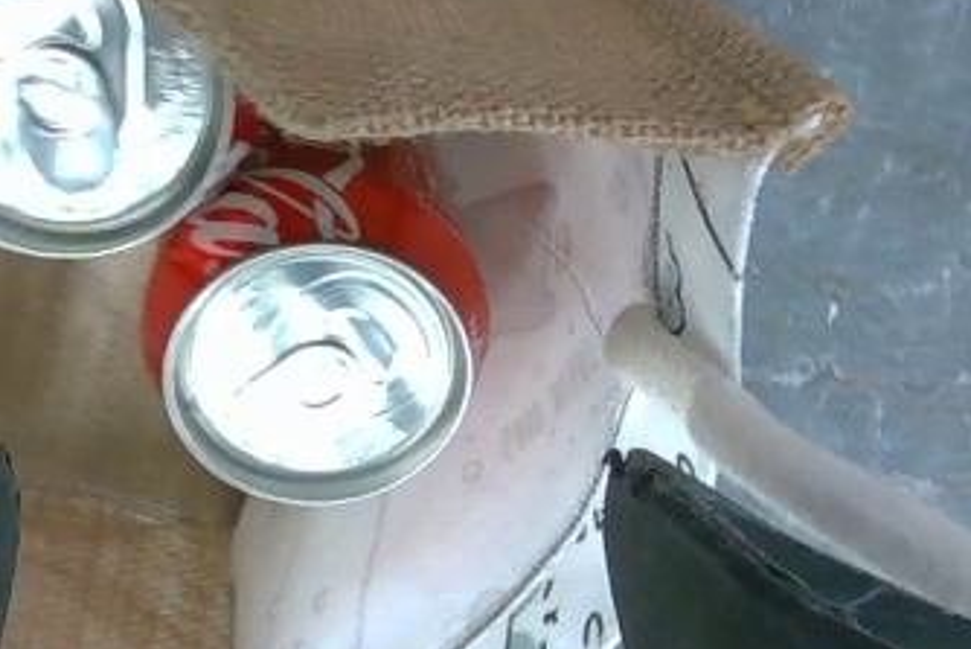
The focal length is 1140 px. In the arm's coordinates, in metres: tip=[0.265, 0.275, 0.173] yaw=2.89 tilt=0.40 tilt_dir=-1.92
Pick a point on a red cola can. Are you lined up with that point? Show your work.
Red cola can: at (318, 307)
Spot straight below the gripper: (297, 322)
Offset right in the image ≈ 0.004 m
Offset up in the image ≈ 0.002 m
Image right, in the arm's axes = (cos(yaw), sin(yaw)) = (cos(2.89), sin(2.89)) = (-0.969, 0.249)
Image up, in the arm's axes = (-sin(yaw), cos(yaw)) = (-0.249, -0.969)
Move = offset right × image right + offset up × image up = 0.004 × (-0.969, 0.249) + 0.002 × (-0.249, -0.969) = (-0.004, -0.001) m
New position = tip + move = (0.265, 0.275) + (-0.004, -0.001) = (0.261, 0.274) m
Distance to move = √((-0.004)² + (-0.001)²) = 0.004 m
Lined up (within 0.02 m)? 0.004 < 0.02, so yes
